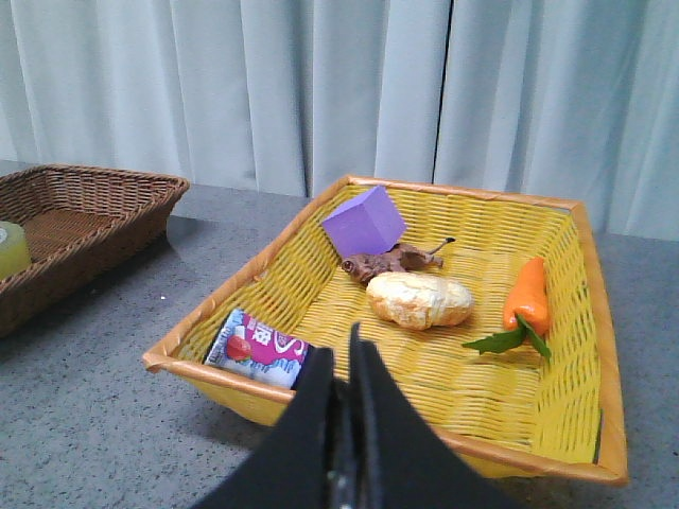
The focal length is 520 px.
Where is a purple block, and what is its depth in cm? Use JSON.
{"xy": [363, 223], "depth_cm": 54.1}
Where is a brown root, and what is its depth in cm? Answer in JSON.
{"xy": [387, 262], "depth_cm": 53.5}
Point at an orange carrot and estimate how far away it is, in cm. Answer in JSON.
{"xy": [527, 298], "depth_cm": 45.9}
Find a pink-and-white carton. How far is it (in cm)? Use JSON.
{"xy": [260, 348], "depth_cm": 35.6}
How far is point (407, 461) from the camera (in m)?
0.070
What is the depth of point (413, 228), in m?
0.642
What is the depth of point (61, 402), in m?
0.400
